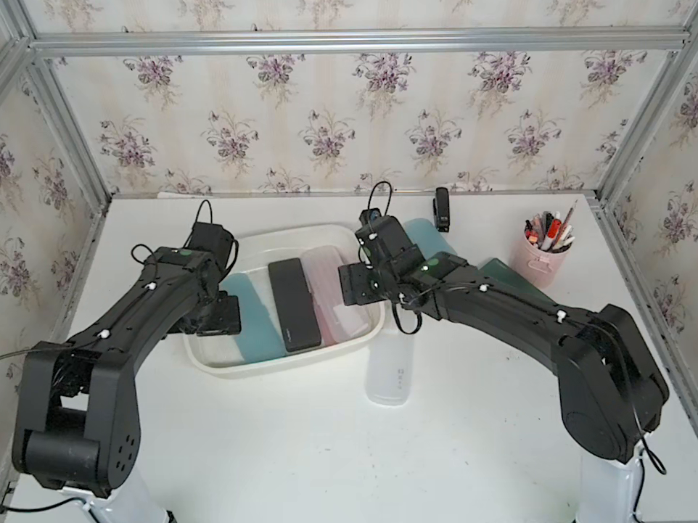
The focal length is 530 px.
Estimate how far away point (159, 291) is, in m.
0.593
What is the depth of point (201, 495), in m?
0.955
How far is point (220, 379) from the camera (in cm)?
92.4
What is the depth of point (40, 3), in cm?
91.8
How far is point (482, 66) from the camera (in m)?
1.043
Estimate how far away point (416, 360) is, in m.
0.964
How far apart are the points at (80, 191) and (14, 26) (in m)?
0.380
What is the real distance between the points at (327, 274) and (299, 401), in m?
0.251
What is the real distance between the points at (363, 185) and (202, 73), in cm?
43.9
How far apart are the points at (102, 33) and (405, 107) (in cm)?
59.5
